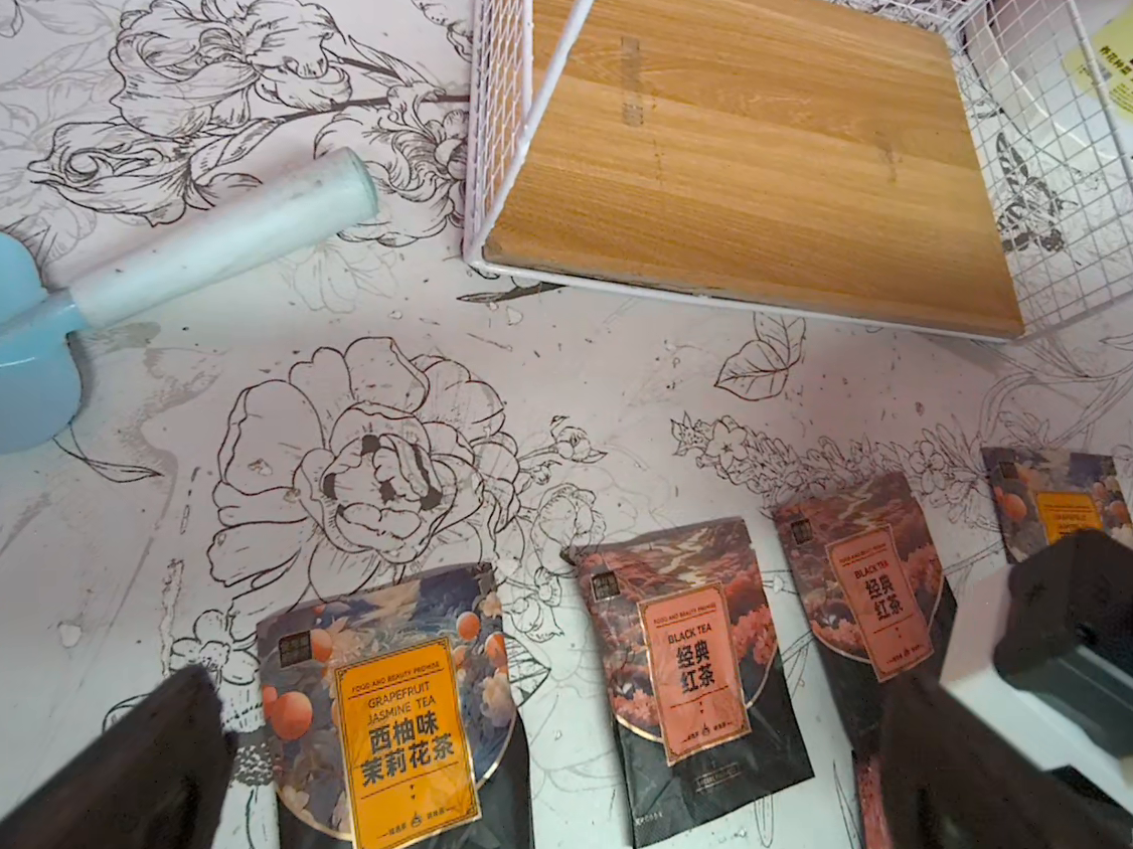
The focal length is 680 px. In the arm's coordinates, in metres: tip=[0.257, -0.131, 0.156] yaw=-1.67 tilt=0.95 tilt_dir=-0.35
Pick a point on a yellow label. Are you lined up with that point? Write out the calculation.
Yellow label: pixel (410, 771)
Going straight down, the gripper lands at: (415, 683)
Offset right in the picture ≈ 0.000 m
Offset up in the picture ≈ -0.023 m
Picture right, in the arm's axes = (cos(yaw), sin(yaw)) = (cos(-1.67), sin(-1.67)) = (-0.099, -0.995)
Picture up, in the arm's axes = (-sin(yaw), cos(yaw)) = (0.995, -0.099)
Move = offset right × picture right + offset up × picture up = 0.000 × (-0.099, -0.995) + (-0.023) × (0.995, -0.099) = (-0.023, 0.002) m
Target = tip + move = (0.257, -0.131) + (-0.023, 0.002) = (0.234, -0.129) m
Length of the move = √((-0.023)² + 0.002²) = 0.023 m
Lined up (within 0.02 m)? 0.023 ≥ 0.02, so no
